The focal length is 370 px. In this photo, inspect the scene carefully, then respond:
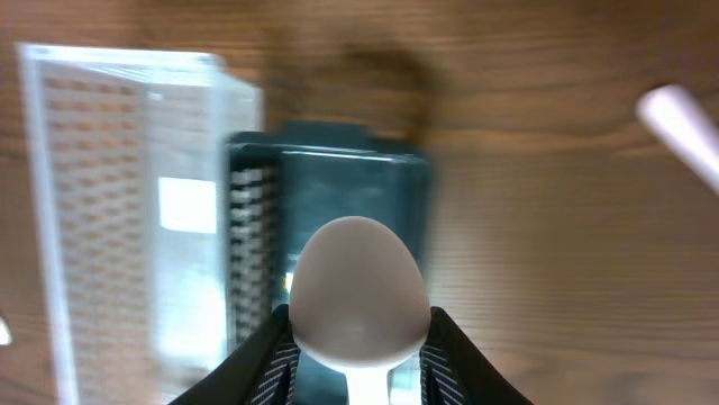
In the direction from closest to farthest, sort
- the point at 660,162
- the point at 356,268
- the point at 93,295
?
the point at 356,268 < the point at 660,162 < the point at 93,295

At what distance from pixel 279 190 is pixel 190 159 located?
0.274 ft

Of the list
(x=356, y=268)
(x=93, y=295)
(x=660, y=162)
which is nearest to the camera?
(x=356, y=268)

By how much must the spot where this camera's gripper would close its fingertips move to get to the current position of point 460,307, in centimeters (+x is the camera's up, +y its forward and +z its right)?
(-5.6, 21.6, 8.9)

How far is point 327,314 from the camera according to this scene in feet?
0.286

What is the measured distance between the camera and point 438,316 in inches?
3.47

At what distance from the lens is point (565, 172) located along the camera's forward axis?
27.8 centimetres

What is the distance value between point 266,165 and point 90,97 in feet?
0.480

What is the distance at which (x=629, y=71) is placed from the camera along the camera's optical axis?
10.19 inches

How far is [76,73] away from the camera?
0.249m

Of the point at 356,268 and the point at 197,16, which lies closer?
the point at 356,268

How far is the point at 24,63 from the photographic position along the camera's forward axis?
0.316 meters

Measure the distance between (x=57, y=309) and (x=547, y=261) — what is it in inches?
18.29

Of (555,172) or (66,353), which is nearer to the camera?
(555,172)

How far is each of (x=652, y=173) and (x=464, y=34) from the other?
175mm

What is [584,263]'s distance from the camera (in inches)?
11.42

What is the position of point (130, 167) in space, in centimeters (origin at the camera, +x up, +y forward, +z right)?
(2.9, 31.4, -19.5)

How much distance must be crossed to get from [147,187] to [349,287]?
0.976 ft

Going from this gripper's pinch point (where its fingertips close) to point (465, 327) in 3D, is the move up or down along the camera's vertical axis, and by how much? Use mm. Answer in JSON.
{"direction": "down", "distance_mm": 75}

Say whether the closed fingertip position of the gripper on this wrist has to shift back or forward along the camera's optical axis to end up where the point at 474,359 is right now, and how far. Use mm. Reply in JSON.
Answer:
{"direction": "back", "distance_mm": 26}

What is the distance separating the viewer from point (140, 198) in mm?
321

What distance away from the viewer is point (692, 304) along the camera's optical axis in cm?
28.6

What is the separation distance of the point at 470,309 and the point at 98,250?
34.3 cm

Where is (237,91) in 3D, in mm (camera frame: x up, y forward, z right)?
(87, 290, -94)

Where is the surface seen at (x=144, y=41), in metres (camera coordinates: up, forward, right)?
(0.132, 0.298, -0.175)

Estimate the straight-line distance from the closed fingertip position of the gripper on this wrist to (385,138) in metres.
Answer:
0.214

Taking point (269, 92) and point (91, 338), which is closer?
point (269, 92)
